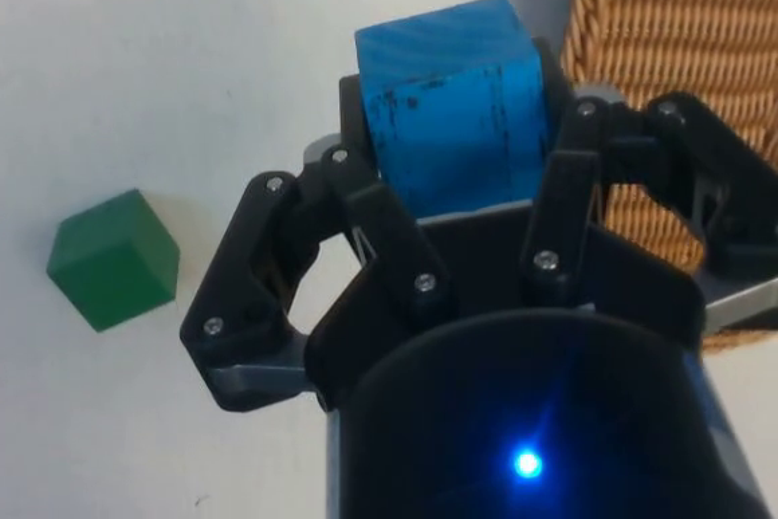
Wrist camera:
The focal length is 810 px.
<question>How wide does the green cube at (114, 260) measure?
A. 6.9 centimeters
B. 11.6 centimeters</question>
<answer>A.</answer>
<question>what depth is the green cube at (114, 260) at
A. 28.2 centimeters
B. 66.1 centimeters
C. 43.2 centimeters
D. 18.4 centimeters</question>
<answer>C.</answer>
